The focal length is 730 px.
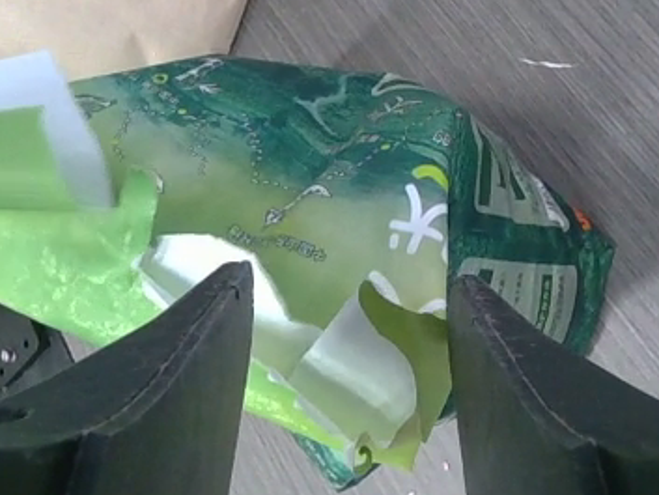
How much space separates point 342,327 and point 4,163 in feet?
0.252

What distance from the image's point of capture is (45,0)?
0.343 m

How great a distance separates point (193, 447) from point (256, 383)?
0.058 m

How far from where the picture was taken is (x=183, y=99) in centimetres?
23.9

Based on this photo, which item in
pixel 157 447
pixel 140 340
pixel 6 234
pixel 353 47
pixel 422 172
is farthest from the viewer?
pixel 353 47

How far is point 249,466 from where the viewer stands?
1.419ft

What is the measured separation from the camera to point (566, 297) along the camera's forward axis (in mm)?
281

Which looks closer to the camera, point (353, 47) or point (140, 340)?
point (140, 340)

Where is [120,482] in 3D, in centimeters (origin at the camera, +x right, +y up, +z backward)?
(-1.9, -2.1, -6.9)

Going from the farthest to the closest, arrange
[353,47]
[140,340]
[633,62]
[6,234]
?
1. [353,47]
2. [633,62]
3. [6,234]
4. [140,340]

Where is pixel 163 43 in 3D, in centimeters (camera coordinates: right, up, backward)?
(-8.7, 10.8, -38.3)

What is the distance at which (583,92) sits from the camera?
0.305 meters

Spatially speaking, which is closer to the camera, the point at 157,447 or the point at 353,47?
the point at 157,447

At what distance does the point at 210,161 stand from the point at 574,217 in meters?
0.157

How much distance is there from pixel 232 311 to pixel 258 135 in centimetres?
11.1

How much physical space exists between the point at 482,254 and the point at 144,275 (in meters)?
0.108

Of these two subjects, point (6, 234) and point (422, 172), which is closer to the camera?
point (6, 234)

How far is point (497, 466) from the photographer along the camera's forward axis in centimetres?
9.2

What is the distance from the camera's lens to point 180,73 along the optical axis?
0.255 meters

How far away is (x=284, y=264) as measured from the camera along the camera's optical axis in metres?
0.179

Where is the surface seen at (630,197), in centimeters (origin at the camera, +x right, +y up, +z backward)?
(12.5, 2.1, -29.7)

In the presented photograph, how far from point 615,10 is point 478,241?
0.140 m

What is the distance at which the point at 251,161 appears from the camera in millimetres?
214
